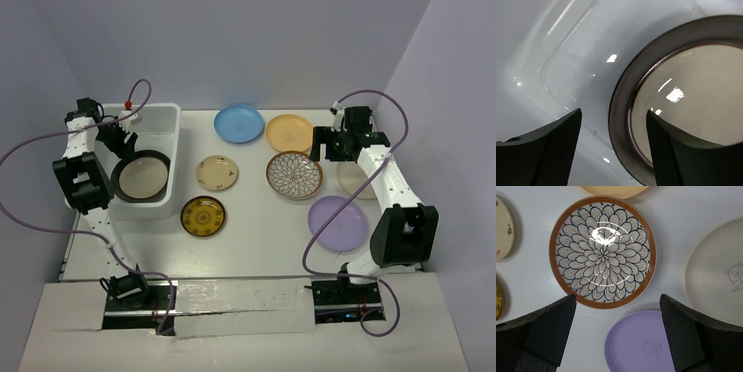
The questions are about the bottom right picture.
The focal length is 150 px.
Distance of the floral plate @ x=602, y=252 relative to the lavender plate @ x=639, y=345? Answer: 215 millimeters
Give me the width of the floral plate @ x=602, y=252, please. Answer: 202 millimeters
